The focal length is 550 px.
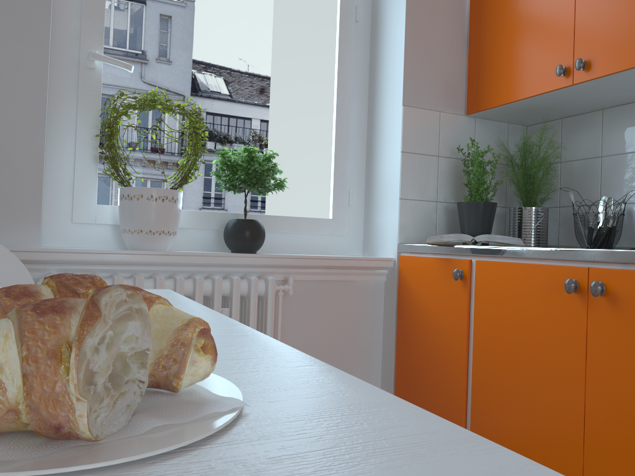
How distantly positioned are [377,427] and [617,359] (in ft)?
4.34

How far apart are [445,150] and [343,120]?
1.47ft

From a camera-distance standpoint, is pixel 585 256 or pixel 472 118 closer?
pixel 585 256

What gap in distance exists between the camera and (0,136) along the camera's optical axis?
1679 mm

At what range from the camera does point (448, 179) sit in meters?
2.28

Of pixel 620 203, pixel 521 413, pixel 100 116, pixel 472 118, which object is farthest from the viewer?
pixel 472 118

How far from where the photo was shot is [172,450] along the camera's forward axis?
205mm

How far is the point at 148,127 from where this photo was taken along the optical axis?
2.03 m

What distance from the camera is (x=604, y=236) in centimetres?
193

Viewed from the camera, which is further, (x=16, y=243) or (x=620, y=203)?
(x=620, y=203)

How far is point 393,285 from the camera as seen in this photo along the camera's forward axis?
7.19 ft

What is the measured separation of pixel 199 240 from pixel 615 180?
1.59 metres

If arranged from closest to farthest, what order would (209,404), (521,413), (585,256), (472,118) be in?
(209,404)
(585,256)
(521,413)
(472,118)

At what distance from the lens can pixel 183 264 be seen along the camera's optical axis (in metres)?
1.87

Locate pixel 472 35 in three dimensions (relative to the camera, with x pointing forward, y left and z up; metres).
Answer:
(2.29, -0.71, 0.82)

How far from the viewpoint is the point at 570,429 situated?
1432mm

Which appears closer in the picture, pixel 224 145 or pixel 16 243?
pixel 16 243

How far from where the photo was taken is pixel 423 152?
223 centimetres

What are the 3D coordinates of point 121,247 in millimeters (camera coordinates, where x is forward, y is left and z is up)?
(1999, 654, -57)

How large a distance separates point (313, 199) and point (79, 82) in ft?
3.25

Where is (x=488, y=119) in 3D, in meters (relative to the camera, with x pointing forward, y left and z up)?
(2.37, -0.81, 0.48)

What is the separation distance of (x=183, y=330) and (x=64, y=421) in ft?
0.26

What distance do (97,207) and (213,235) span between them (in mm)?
439
